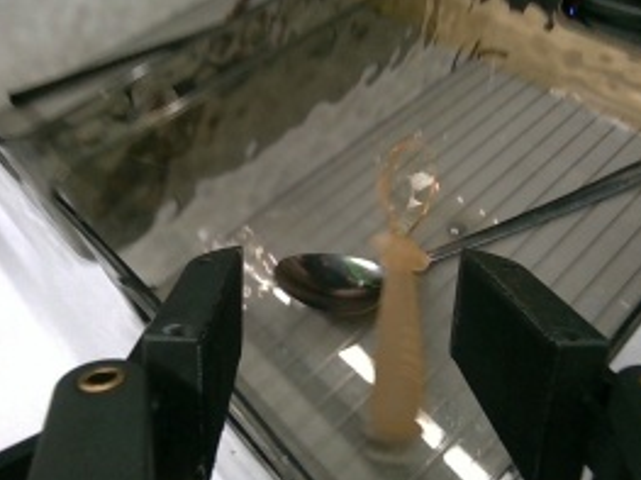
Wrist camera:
The segment joining the surface at (330,225) and the surface at (184,28) has a length of 202 millimeters.
Between the surface at (310,398) and the surface at (293,103), the one closer to the camera is the surface at (310,398).
Of the surface at (184,28) and the surface at (152,354), the one farther from the camera is the surface at (184,28).
The surface at (101,252) lies at roughly 149 millimeters from the camera.
The surface at (330,225) sits 247 millimeters from the camera.
The direct distance between the surface at (140,291) and the surface at (152,354) works out to 75 millimeters.
Along the camera's viewing axis, the surface at (140,291) is 140 millimeters out.
